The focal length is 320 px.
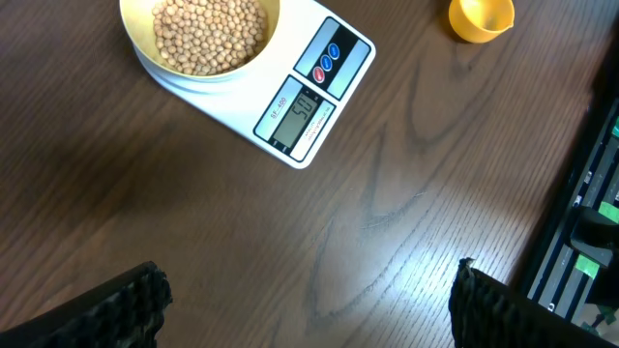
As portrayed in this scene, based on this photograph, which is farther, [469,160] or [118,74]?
[469,160]

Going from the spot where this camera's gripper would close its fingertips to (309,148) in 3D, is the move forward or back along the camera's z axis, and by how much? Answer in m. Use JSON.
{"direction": "forward", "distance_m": 0.208}

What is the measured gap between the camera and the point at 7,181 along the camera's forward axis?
287mm

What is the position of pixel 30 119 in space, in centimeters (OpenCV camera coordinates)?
(-26.7, -5.2, 29.5)

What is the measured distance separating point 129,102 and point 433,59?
0.319 meters

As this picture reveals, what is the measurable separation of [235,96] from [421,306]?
27.7 centimetres

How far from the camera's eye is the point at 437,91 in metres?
0.340

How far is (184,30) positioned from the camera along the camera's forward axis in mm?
264

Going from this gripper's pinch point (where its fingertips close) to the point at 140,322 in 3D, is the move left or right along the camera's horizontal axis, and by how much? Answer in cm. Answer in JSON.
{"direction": "left", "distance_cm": 4.7}

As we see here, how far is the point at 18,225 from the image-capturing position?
0.285 meters

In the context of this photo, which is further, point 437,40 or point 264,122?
point 437,40

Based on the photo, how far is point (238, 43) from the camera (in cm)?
27.0

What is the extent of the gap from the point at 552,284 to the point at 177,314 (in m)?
0.369

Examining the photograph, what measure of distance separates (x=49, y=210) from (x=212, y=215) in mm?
148

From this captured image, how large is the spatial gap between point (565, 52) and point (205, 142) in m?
0.417

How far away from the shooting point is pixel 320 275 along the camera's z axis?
12.16 inches

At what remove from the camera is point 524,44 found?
35.6 cm

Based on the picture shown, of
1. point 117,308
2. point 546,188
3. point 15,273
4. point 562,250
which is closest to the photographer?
point 117,308

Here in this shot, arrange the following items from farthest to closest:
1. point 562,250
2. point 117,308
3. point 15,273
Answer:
point 562,250
point 15,273
point 117,308

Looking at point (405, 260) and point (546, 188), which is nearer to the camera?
point (405, 260)

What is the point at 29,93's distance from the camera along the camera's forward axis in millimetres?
296

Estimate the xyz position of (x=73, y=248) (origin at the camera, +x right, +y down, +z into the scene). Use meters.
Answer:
(-0.221, 0.069, 0.288)

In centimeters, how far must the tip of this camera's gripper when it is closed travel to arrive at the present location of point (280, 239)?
21.7

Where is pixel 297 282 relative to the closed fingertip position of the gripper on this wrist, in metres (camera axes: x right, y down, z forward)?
(-0.013, 0.072, 0.211)

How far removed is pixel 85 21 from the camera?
12.12 inches

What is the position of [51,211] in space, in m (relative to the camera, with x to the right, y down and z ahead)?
(-0.242, 0.034, 0.289)

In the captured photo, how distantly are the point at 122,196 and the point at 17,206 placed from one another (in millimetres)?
92
